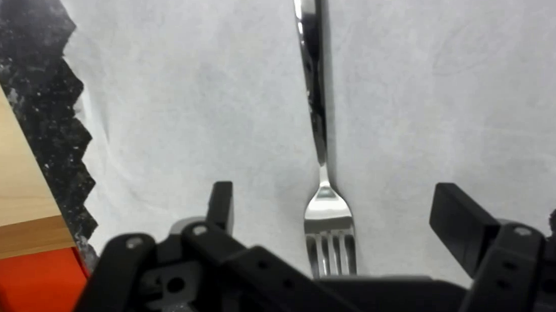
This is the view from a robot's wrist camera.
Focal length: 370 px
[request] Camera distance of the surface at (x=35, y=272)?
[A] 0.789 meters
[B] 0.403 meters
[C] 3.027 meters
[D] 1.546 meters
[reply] [B]
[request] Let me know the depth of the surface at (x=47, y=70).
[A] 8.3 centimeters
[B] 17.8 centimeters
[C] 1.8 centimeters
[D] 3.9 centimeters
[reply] [B]
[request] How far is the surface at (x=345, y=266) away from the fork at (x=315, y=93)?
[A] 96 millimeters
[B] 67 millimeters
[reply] [A]
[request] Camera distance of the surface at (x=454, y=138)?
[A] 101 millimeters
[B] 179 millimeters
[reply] [B]
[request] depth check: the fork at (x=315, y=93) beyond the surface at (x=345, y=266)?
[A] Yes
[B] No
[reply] [B]
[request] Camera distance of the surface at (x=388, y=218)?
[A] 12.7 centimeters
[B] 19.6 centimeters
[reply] [B]
